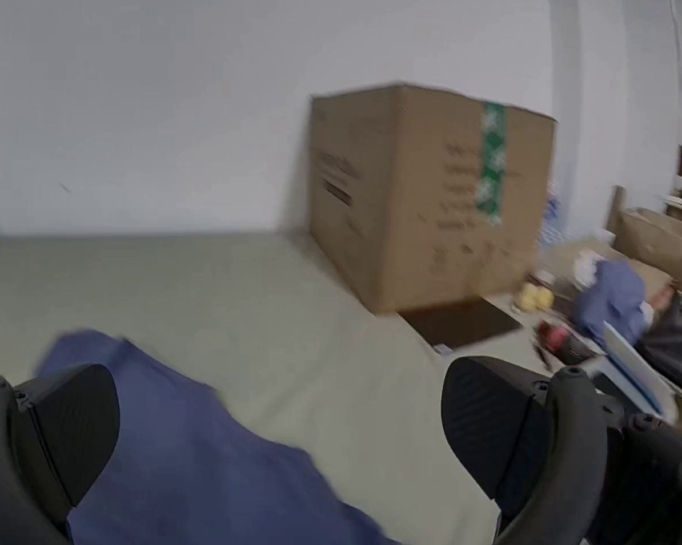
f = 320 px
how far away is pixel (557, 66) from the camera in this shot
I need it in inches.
about 54.4 in

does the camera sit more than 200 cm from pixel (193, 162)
nope

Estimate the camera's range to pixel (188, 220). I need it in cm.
about 107.2 cm

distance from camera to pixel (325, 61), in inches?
about 38.7 in

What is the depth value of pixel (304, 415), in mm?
about 488 mm

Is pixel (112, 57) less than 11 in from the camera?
nope

